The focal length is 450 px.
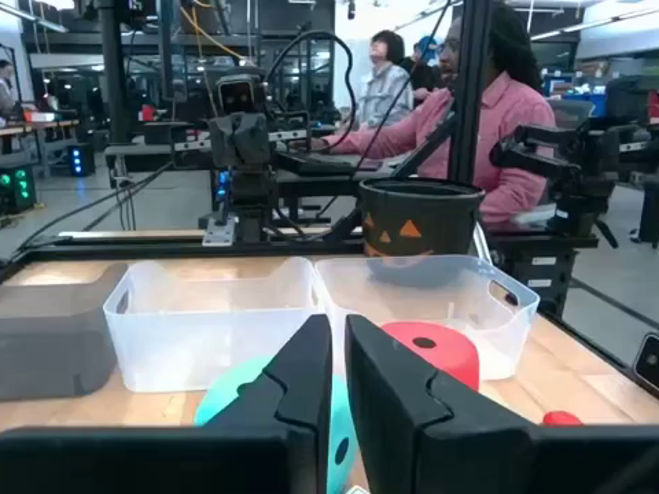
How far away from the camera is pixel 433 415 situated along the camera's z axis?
0.199 ft

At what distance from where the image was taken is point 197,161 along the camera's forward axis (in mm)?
571

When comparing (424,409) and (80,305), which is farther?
(80,305)

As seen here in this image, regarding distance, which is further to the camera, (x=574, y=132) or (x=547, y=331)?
(x=574, y=132)

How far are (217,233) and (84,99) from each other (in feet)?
14.50

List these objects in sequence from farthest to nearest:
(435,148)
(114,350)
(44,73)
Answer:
(44,73), (435,148), (114,350)

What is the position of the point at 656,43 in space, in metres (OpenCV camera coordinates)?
(2.845, -1.779, 4.110)

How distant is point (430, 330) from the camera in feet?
1.12

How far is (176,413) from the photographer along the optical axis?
1.157 feet

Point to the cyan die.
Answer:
(224, 395)

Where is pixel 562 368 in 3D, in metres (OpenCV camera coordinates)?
(0.226, 0.119, 0.450)

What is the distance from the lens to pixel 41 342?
1.170 ft

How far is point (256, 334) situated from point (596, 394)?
1.014 feet

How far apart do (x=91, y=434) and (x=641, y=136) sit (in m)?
0.82

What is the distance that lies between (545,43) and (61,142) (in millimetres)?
4990

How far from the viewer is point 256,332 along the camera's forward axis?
404mm

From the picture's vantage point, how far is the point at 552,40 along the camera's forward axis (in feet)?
14.93

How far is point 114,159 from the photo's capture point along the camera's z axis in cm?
117.7
